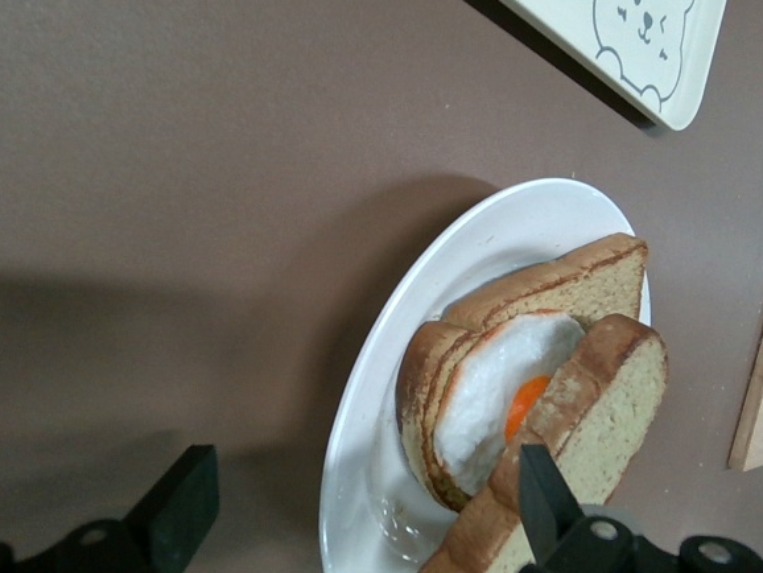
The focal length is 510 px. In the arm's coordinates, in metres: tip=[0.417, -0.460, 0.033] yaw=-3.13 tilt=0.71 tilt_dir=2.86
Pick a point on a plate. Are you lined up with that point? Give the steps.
Plate: pixel (371, 415)
Spot straight below the gripper: (350, 440)
Gap right in the image ~ 0.012 m
Gap up in the image ~ 0.004 m
Image right, in the arm's axes = (cos(yaw), sin(yaw)) = (cos(-3.13), sin(-3.13)) = (-1.000, -0.012)
Image up, in the arm's axes = (-sin(yaw), cos(yaw)) = (0.012, -1.000)
Move = gap right * image right + gap up * image up = 0.012 * (-1.000, -0.012) + 0.004 * (0.012, -1.000) = (-0.012, -0.004) m
New position = tip + move = (0.417, -0.460) + (-0.012, -0.004) = (0.405, -0.464) m
Distance to move = sqrt((-0.012)**2 + (-0.004)**2) = 0.013 m
Lined up (within 0.02 m)? 0.013 < 0.02, so yes
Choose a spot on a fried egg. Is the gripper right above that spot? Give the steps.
Fried egg: pixel (503, 395)
Spot straight below the gripper: (350, 440)
Gap right in the image ~ 0.071 m
Gap up in the image ~ -0.007 m (as if seen from straight overhead; perspective puts the point's pixel above the landing spot)
Image right, in the arm's axes = (cos(yaw), sin(yaw)) = (cos(-3.13), sin(-3.13)) = (-1.000, -0.012)
Image up, in the arm's axes = (-sin(yaw), cos(yaw)) = (0.012, -1.000)
Move = gap right * image right + gap up * image up = 0.071 * (-1.000, -0.012) + (-0.007) * (0.012, -1.000) = (-0.071, 0.006) m
New position = tip + move = (0.417, -0.460) + (-0.071, 0.006) = (0.346, -0.454) m
Distance to move = sqrt((-0.071)**2 + 0.006**2) = 0.071 m
Lined up (within 0.02 m)? 0.071 >= 0.02, so no
